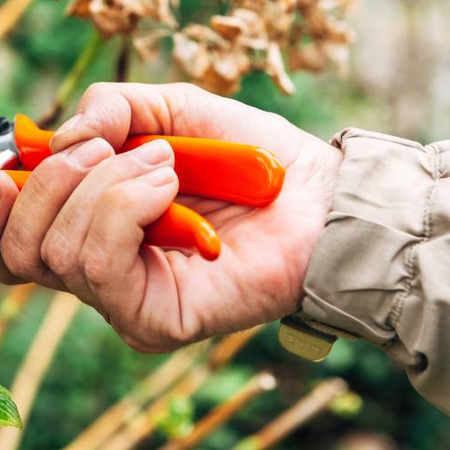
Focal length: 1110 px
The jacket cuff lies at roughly 437 mm from the camera.
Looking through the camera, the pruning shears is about 471 mm away.
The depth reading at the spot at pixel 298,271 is 455 mm.
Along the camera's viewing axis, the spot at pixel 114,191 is 415 mm out.
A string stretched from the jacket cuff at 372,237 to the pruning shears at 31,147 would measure 145 mm.
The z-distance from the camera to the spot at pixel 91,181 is 425 mm.
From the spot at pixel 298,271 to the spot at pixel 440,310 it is 62 mm.
